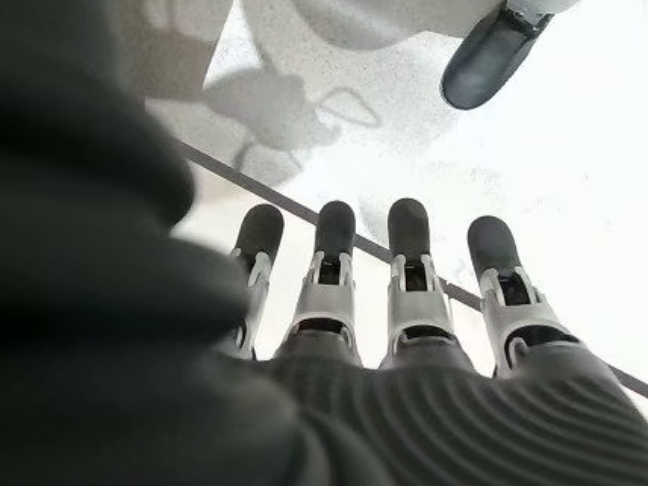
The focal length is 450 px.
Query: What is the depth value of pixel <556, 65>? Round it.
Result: That's 46 cm.
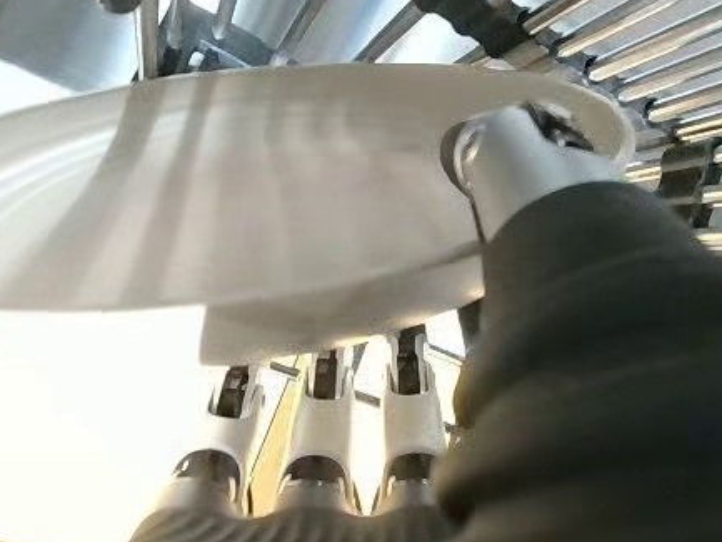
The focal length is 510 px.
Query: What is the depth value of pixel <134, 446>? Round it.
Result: That's 39 cm.
